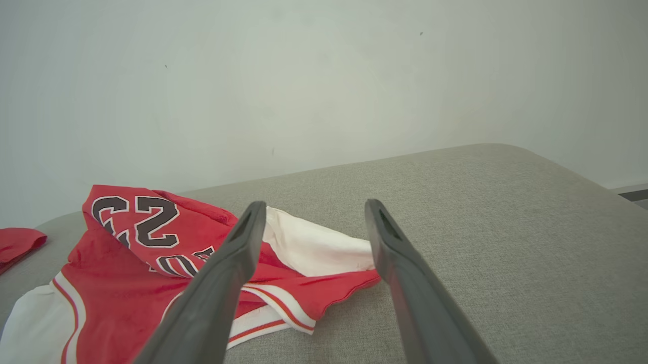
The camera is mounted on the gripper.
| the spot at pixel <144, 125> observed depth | 62.1 centimeters |
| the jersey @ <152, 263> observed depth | 23.1 centimeters |
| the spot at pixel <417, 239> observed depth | 25.7 centimeters |
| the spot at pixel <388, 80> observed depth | 56.2 centimeters |
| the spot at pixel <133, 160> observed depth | 66.5 centimeters |
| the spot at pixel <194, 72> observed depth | 56.4 centimeters |
